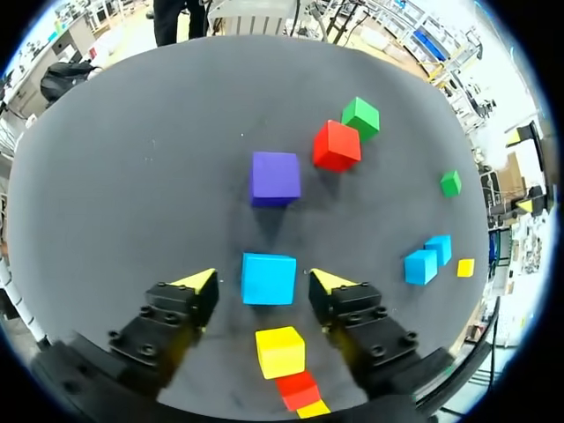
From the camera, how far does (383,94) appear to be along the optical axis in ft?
0.673

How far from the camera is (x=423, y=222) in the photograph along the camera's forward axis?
0.576 ft

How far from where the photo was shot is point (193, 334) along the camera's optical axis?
62mm

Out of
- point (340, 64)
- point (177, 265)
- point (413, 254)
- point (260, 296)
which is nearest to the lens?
point (260, 296)

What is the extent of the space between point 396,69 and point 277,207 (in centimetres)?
40.7

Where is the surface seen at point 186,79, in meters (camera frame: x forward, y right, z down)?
(0.150, -0.088, -0.133)

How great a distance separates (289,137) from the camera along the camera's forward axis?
157 millimetres

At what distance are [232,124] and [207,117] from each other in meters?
0.024

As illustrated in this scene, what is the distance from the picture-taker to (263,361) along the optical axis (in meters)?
0.092

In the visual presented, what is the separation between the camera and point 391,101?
20.6 centimetres

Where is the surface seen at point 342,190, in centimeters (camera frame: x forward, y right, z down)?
(15.7, 6.5, -1.3)

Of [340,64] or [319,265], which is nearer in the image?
[319,265]

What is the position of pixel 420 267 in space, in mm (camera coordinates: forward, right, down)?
(136, 155, 64)

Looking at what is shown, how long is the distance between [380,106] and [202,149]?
0.761 feet

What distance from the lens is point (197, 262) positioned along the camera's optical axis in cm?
12.5

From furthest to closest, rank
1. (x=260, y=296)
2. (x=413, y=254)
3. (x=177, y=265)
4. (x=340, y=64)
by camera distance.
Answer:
(x=340, y=64)
(x=413, y=254)
(x=177, y=265)
(x=260, y=296)

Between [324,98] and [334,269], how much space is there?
17.5 centimetres

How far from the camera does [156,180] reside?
12.9 cm

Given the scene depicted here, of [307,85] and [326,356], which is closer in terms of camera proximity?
[326,356]

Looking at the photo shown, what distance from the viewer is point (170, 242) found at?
123 mm

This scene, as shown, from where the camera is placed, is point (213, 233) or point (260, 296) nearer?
point (260, 296)

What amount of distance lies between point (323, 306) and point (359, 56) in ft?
1.199

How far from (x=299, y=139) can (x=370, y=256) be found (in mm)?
127
